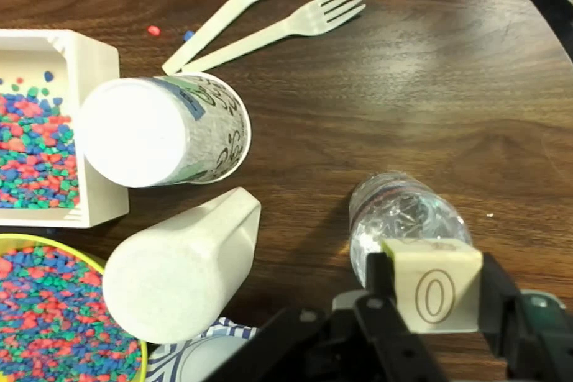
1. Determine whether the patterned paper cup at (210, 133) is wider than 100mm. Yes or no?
No.
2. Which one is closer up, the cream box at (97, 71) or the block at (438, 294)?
The block.
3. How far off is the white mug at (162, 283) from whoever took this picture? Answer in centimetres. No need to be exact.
29cm.
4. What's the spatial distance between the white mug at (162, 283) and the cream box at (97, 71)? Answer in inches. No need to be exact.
7in.
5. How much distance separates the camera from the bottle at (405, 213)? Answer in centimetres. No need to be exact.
23cm.
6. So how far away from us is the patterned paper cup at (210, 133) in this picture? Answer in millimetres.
296mm.
